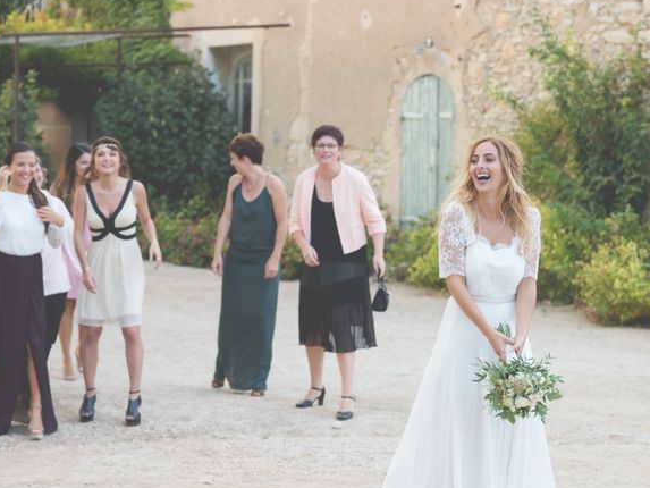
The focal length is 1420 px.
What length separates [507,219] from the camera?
17.5ft

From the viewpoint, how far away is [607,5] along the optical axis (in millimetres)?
13261

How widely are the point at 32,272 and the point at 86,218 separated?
594 mm

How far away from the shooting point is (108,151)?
7.89 metres

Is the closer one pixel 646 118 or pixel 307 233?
pixel 307 233

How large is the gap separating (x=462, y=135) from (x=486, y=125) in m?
0.38

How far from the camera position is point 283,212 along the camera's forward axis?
8688 mm

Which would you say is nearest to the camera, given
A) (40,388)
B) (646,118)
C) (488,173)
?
(488,173)

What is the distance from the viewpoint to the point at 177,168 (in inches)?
692

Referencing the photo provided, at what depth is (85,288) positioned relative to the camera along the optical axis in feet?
25.9

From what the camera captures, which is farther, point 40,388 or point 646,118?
point 646,118

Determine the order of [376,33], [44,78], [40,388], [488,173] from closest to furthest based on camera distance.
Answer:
[488,173]
[40,388]
[376,33]
[44,78]

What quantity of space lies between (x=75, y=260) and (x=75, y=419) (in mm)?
1280

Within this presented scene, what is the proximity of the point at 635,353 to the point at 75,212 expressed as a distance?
463 cm

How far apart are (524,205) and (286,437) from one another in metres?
2.58

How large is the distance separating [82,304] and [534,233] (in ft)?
11.1

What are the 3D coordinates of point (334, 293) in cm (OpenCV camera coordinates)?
(5, 29, 821)

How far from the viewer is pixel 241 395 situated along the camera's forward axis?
8701mm

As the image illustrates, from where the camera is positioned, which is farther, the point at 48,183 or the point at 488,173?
the point at 48,183

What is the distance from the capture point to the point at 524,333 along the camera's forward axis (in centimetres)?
524

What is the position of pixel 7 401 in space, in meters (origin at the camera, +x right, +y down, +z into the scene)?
(-1.67, 0.83, 7.45)

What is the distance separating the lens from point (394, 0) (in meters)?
15.6

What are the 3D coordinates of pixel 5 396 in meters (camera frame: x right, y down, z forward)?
(-1.68, 0.80, 7.45)
